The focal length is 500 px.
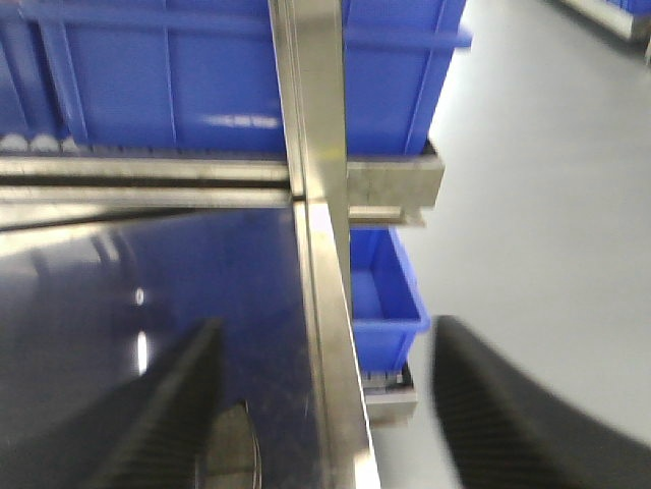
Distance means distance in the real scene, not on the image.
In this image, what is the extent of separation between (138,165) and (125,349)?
0.774ft

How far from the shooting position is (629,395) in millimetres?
1277

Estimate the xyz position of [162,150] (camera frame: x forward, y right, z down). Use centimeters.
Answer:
(60.4, -19.7, -9.4)

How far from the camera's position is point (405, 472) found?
3.656 feet

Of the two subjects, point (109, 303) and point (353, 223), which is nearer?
point (109, 303)

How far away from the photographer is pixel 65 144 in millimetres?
610

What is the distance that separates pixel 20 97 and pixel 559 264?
1542 mm

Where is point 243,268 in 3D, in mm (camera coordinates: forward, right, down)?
(494, -82, 39)

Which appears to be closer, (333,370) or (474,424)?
(474,424)

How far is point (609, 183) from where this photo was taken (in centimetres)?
194.3

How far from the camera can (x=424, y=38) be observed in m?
0.55

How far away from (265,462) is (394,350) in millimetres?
694

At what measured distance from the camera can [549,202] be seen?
6.167 feet

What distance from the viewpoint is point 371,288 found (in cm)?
126.4

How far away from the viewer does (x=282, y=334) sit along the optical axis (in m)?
0.43

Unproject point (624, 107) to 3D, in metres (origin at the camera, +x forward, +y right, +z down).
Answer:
(2.365, 1.384, -0.566)

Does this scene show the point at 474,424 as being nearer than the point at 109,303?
Yes

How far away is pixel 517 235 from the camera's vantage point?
174.7cm

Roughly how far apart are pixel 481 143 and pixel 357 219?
1701 millimetres

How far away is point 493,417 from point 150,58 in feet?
1.81

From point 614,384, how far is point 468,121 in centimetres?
138.3

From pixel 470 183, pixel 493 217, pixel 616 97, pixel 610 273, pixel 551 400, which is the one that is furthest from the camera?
pixel 616 97

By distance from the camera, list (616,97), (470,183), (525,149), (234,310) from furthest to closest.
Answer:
1. (616,97)
2. (525,149)
3. (470,183)
4. (234,310)
